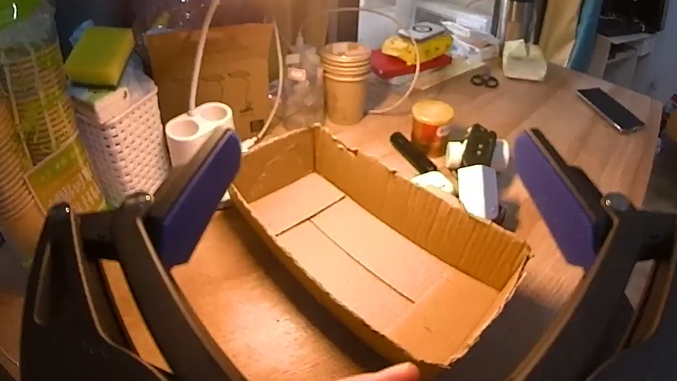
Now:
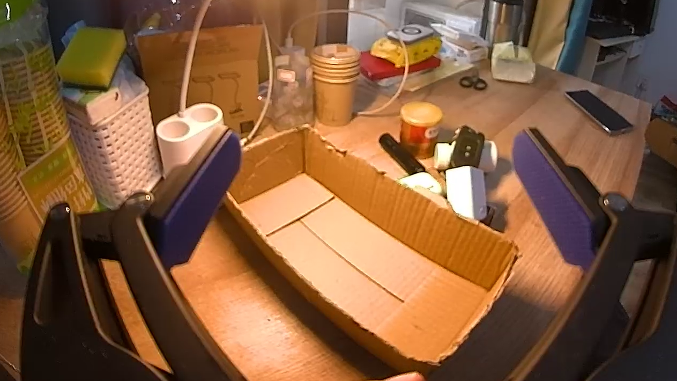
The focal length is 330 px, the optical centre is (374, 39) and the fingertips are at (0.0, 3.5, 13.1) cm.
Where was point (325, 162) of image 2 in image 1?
[336, 161]
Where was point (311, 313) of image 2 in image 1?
[321, 314]
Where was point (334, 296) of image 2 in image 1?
[344, 297]
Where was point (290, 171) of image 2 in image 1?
[301, 170]
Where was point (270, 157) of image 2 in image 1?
[280, 156]
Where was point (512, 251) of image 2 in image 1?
[524, 252]
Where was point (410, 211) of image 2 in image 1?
[422, 211]
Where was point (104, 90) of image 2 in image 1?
[113, 89]
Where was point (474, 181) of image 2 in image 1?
[486, 179]
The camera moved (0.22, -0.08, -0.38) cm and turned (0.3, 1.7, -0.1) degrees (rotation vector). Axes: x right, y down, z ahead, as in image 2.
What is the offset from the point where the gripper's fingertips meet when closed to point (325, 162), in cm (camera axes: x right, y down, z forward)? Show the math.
Match in image 1: (336, 161)
Lens distortion: small
Corrected for the turn = (336, 161) rotated by (-0.3, -1.7, 0.1) degrees = (326, 163)
Shift in x = 326 - 325 = 1 px, too small to triangulate
Estimated depth ~ 33.9 cm
Right of the camera ~ -5.4 cm
Down from the camera ~ 13.4 cm
From the fingertips = (right, down, depth) - fingertips = (-5.4, 13.4, 33.9) - (0.0, 3.5, 13.1) = (-5.4, 9.9, 20.8) cm
Between the fingers? no
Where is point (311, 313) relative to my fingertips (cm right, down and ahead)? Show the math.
Match in image 1: (321, 314)
Lens distortion: too large to triangulate
Estimated depth ~ 19.3 cm
Right of the camera ~ -5.0 cm
Down from the camera ~ 22.1 cm
From the fingertips = (right, down, depth) - fingertips = (-5.0, 22.1, 19.3) - (0.0, 3.5, 13.1) = (-5.0, 18.6, 6.2) cm
Between the fingers? no
